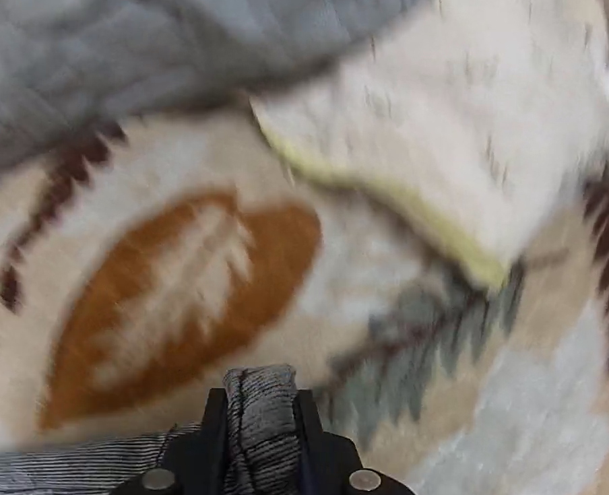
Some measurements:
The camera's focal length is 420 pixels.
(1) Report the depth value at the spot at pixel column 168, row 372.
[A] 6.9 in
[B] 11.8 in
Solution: A
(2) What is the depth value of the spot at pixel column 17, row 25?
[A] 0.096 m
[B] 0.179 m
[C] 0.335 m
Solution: B
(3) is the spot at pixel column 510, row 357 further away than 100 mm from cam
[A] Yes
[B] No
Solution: A
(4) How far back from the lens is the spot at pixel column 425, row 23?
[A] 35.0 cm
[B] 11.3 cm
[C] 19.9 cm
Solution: C
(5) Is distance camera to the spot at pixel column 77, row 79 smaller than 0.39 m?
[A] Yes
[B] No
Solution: A
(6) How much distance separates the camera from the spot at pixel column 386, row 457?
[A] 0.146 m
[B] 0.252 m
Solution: A
